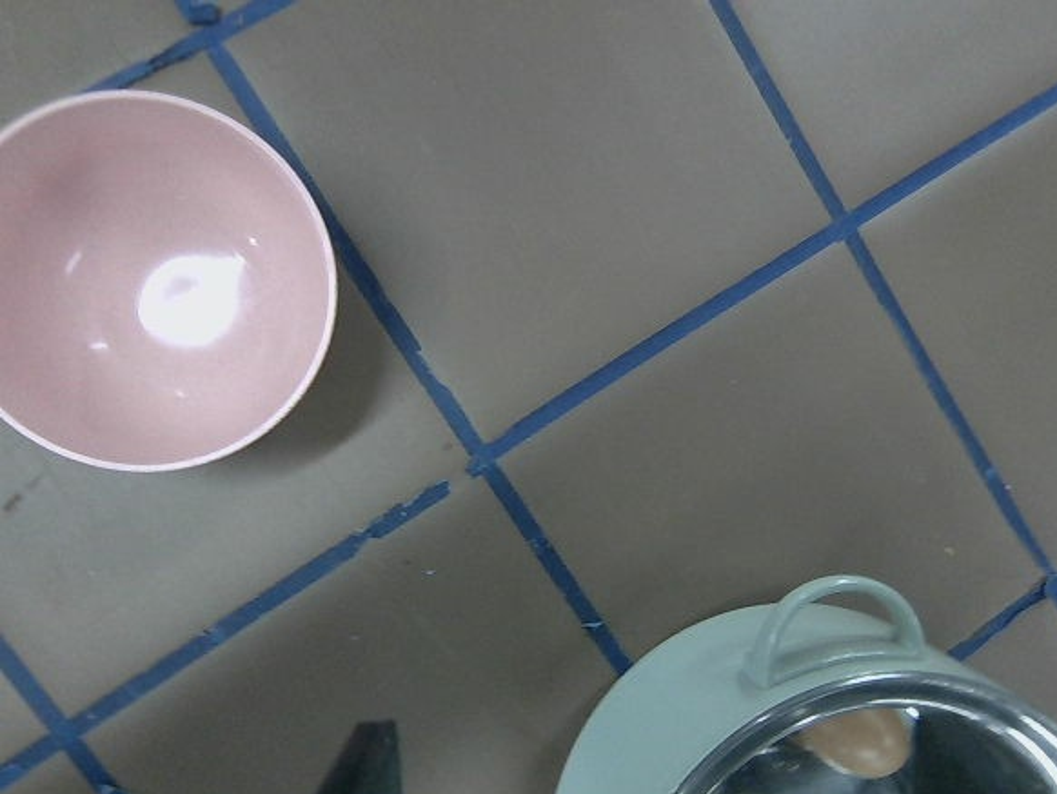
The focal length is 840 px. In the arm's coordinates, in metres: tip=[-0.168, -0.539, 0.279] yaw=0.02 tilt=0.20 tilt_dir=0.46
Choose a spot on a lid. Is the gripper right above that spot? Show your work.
Lid: pixel (898, 771)
Spot straight below the gripper: (513, 538)
Offset right in the picture: about 0.187 m
Offset up in the picture: about -0.115 m
Picture right, in the arm's axes = (cos(yaw), sin(yaw)) = (cos(0.02), sin(0.02)) = (1.000, 0.020)
Picture up, in the arm's axes = (-sin(yaw), cos(yaw)) = (-0.020, 1.000)
Move = offset right * picture right + offset up * picture up = 0.187 * (1.000, 0.020) + (-0.115) * (-0.020, 1.000) = (0.189, -0.111) m
Goal = tip + move = (-0.168, -0.539) + (0.189, -0.111) = (0.021, -0.650) m
Length of the move = sqrt(0.189^2 + (-0.111)^2) = 0.219 m
Lined up (within 0.02 m)? 0.219 >= 0.02, so no
